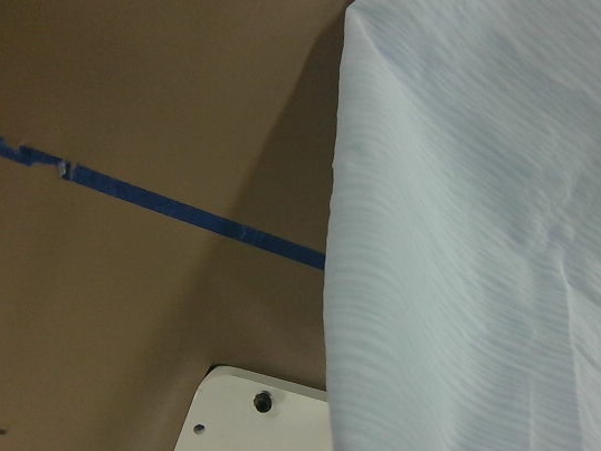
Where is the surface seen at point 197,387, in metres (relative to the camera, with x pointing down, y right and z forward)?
(0.097, -0.062, 0.310)

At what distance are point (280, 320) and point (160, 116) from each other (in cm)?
13.4

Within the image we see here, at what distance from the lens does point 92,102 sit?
27.8 cm

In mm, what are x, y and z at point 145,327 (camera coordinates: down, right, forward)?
(59, -89, 302)

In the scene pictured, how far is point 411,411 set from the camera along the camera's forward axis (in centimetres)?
19.5

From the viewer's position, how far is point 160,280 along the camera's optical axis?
29.7 cm

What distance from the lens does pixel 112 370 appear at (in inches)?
12.00

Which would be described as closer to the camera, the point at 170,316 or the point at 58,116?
the point at 58,116

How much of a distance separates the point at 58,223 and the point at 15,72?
8.0 cm

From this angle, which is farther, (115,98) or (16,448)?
(16,448)

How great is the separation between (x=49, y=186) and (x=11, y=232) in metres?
0.033

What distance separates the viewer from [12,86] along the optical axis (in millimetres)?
276

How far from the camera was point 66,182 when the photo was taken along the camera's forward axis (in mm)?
282

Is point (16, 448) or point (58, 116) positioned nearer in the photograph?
point (58, 116)

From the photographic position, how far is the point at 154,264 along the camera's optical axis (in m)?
0.295

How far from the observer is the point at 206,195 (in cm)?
29.4

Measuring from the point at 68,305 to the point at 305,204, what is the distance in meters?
0.145

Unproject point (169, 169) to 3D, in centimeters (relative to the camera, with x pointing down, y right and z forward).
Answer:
(-3.1, -7.2, 28.8)

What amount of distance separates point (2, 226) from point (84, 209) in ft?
0.143

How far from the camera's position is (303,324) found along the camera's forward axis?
1.020 ft

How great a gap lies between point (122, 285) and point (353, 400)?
174mm
